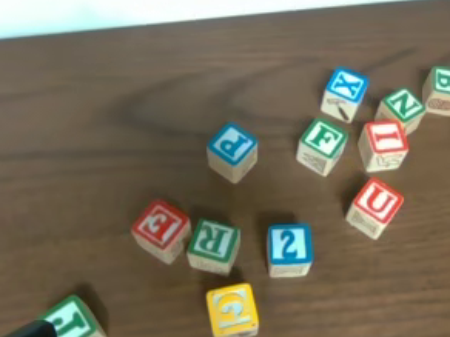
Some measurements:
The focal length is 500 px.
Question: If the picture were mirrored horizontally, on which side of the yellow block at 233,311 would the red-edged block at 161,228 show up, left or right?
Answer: right

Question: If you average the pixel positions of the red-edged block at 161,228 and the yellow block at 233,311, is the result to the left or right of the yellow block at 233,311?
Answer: left

